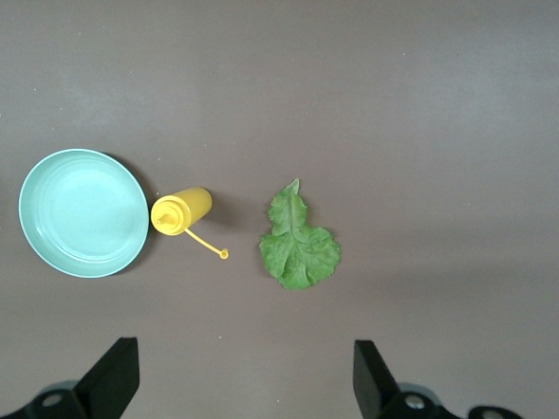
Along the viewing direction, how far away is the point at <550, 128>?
Roughly 539 millimetres.

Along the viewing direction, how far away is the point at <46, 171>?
Roughly 541 millimetres.

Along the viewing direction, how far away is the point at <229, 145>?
Roughly 549 millimetres.

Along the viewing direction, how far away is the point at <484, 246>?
Roughly 568 millimetres.

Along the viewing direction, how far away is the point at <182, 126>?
Roughly 546 millimetres.

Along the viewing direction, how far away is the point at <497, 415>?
Roughly 95 millimetres.

